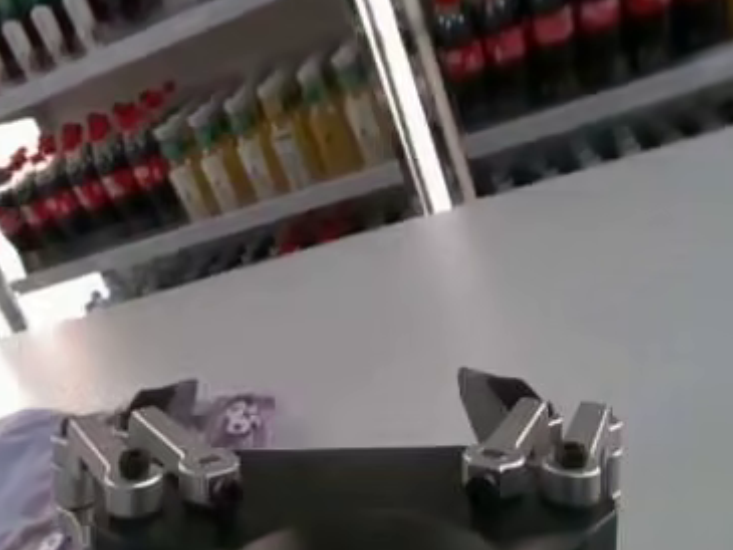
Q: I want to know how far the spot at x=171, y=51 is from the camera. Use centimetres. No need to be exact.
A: Around 148 centimetres.
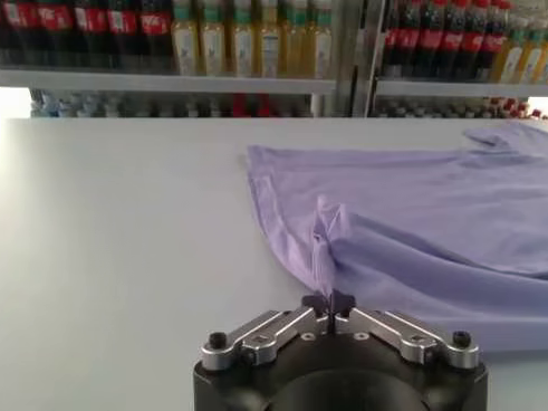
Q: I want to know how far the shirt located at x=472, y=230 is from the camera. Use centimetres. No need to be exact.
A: Around 32 centimetres.
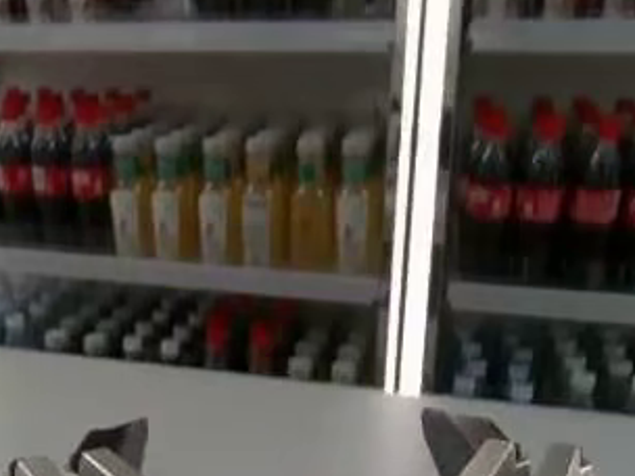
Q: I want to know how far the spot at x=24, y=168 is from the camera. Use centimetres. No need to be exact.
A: Around 71 centimetres.
